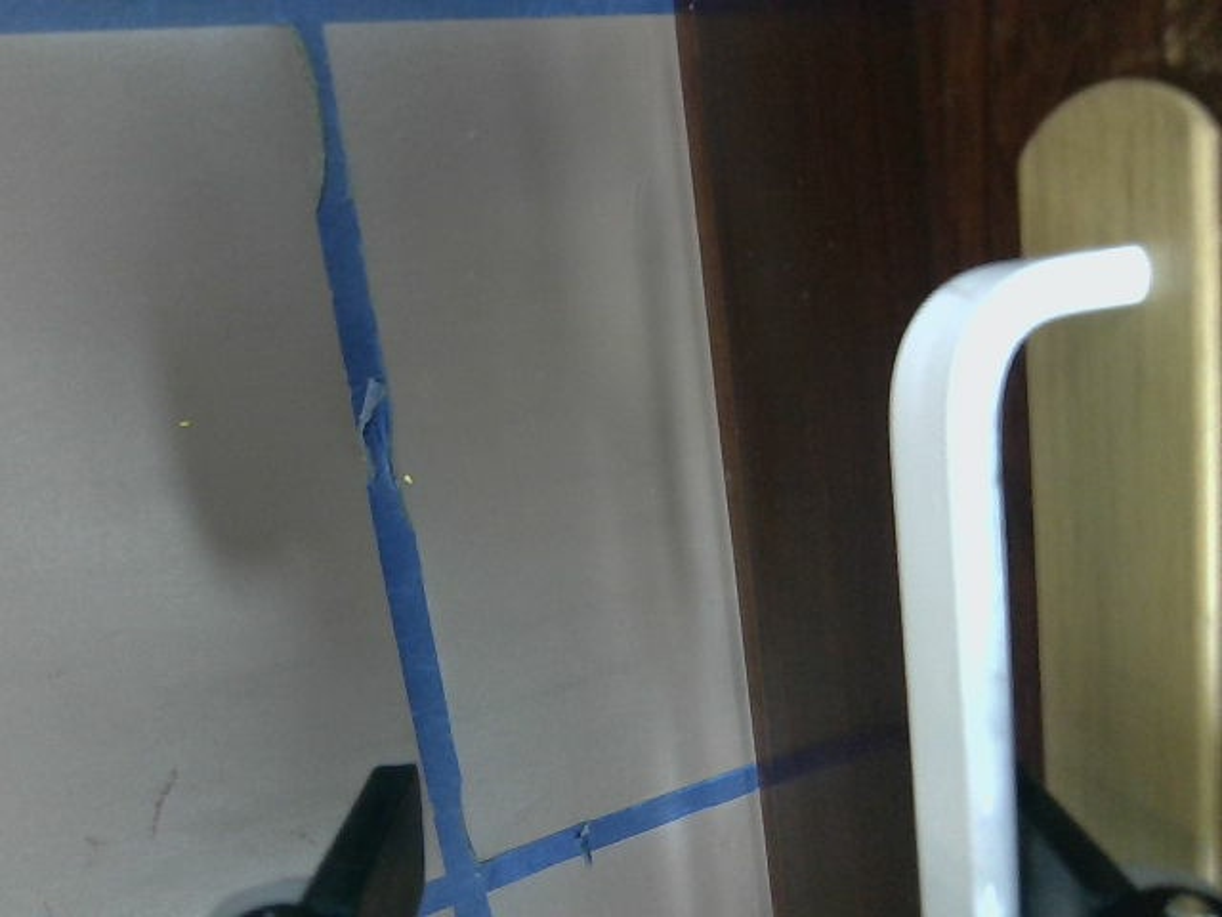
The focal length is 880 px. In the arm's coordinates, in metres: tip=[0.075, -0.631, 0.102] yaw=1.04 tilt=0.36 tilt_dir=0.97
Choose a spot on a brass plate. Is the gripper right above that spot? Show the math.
Brass plate: pixel (1127, 480)
Going straight down, the gripper lands at: (530, 615)
Error right in the picture: about 0.044 m
Error up in the picture: about 0.059 m
Picture right, in the arm's axes = (cos(yaw), sin(yaw)) = (cos(1.04), sin(1.04)) = (0.506, 0.862)
Picture up, in the arm's axes = (-sin(yaw), cos(yaw)) = (-0.862, 0.506)
Move = error right * picture right + error up * picture up = 0.044 * (0.506, 0.862) + 0.059 * (-0.862, 0.506) = (-0.029, 0.068) m
Target = tip + move = (0.075, -0.631) + (-0.029, 0.068) = (0.046, -0.563) m
Length of the move = sqrt((-0.029)^2 + 0.068^2) = 0.074 m
Lined up (within 0.02 m)? 0.074 >= 0.02, so no
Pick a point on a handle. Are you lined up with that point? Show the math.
Handle: pixel (949, 612)
Going straight down, the gripper lands at: (530, 615)
Error right in the picture: about 0.018 m
Error up in the picture: about 0.042 m
Picture right, in the arm's axes = (cos(yaw), sin(yaw)) = (cos(1.04), sin(1.04)) = (0.506, 0.862)
Picture up, in the arm's axes = (-sin(yaw), cos(yaw)) = (-0.862, 0.506)
Move = error right * picture right + error up * picture up = 0.018 * (0.506, 0.862) + 0.042 * (-0.862, 0.506) = (-0.027, 0.037) m
Target = tip + move = (0.075, -0.631) + (-0.027, 0.037) = (0.048, -0.594) m
Length of the move = sqrt((-0.027)^2 + 0.037^2) = 0.046 m
Lined up (within 0.02 m)? 0.046 >= 0.02, so no
